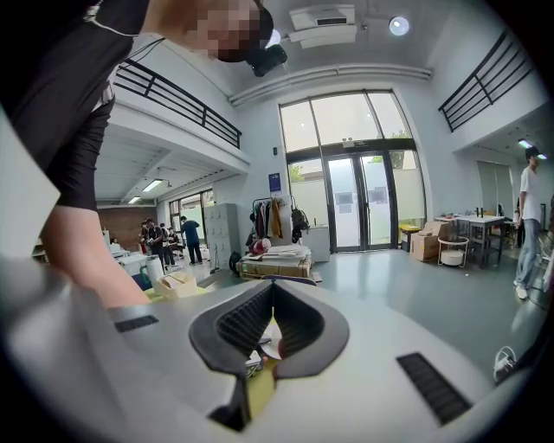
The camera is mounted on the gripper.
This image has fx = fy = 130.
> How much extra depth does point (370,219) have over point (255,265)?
Roughly 0.60 metres
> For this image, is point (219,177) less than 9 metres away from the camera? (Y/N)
Y
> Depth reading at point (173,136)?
Roughly 1.52 metres
